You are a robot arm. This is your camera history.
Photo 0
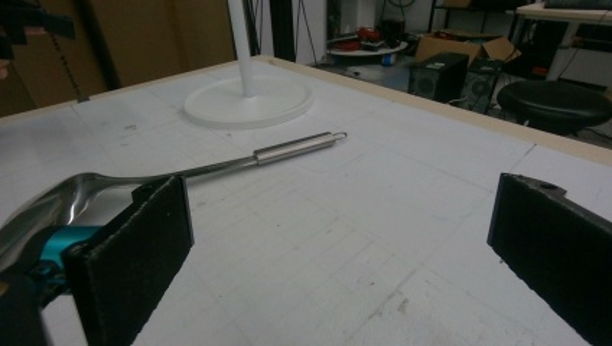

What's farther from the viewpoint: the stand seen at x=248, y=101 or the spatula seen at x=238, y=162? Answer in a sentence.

Between the spatula seen at x=238, y=162 and the stand seen at x=248, y=101, the one that lies farther from the camera is the stand.

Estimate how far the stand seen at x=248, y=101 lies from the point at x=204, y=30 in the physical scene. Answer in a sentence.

Measured in 3D, the distance from the point at x=204, y=30 to the stand seen at x=248, y=101 is 174 cm.

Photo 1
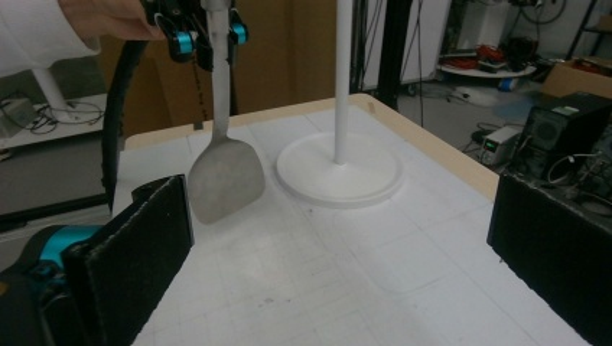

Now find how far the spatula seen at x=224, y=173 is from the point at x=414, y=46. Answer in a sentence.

The distance from the point at x=414, y=46 to the spatula seen at x=224, y=173 is 243 cm.

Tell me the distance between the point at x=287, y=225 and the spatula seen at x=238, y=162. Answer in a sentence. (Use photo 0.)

A straight line from the point at x=287, y=225 to the spatula seen at x=238, y=162 would be 11 cm long.

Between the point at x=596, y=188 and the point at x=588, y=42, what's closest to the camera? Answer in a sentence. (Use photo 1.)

The nearer to the camera, of the point at x=596, y=188 and the point at x=588, y=42, is the point at x=596, y=188.

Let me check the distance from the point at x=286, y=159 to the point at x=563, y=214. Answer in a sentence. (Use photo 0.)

Measured point to point, the point at x=286, y=159 and the point at x=563, y=214 are 30 cm apart.

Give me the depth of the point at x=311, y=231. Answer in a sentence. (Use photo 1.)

The point at x=311, y=231 appears at a camera distance of 40 cm.

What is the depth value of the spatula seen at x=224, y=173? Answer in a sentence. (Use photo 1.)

The distance from the camera to the spatula seen at x=224, y=173 is 35 cm.

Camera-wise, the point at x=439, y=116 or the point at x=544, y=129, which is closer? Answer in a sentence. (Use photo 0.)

Between the point at x=439, y=116 and the point at x=544, y=129, the one more in the foreground is the point at x=439, y=116.

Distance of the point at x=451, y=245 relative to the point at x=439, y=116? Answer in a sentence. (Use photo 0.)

In the real scene, the point at x=439, y=116 and the point at x=451, y=245 are separated by 25 cm, point to point.

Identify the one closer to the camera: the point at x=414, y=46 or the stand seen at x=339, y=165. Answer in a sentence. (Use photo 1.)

Of the point at x=414, y=46 and the stand seen at x=339, y=165, the shallower in depth is the stand seen at x=339, y=165.

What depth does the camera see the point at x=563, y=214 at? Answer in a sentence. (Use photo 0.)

The point at x=563, y=214 lies at roughly 7 cm from the camera.

